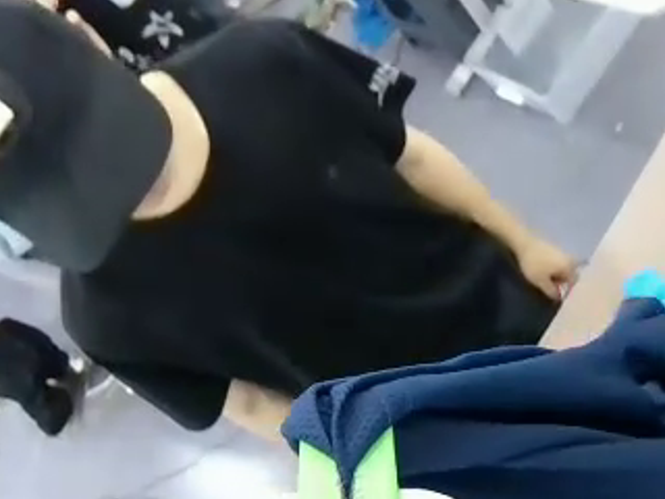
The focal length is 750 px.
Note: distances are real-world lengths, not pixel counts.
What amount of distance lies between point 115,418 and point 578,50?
2124 mm

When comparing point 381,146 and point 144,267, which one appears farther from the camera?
point 381,146

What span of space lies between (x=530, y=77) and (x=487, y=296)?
4.208 feet

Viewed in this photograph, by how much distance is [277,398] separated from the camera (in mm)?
863

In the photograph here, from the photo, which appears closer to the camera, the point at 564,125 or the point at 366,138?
the point at 366,138

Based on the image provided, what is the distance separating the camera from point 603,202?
72.98 inches

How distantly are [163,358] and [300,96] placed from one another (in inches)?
12.19

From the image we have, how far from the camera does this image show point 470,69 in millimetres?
2206

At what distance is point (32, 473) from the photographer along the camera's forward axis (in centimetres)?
306.8

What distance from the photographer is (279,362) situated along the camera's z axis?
811 mm

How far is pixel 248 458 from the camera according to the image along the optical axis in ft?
7.547

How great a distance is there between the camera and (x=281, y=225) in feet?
2.547

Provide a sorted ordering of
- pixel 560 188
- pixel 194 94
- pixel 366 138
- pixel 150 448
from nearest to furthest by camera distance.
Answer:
1. pixel 194 94
2. pixel 366 138
3. pixel 560 188
4. pixel 150 448

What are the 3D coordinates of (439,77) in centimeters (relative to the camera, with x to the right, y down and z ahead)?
(34.1, -55.2, 236.7)

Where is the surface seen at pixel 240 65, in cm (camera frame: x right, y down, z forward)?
(-9.5, -18.6, 74.6)

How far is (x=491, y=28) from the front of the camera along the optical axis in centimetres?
213.7

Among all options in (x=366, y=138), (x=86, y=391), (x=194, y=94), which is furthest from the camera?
(x=86, y=391)

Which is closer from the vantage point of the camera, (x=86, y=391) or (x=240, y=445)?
(x=240, y=445)

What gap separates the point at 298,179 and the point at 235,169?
2.69 inches

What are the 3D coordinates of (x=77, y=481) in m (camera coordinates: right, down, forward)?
(-1.033, 0.929, 2.833)

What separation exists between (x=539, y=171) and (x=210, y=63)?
56.83 inches

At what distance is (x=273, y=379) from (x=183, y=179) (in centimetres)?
25.6

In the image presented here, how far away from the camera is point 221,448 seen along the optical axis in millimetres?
2390
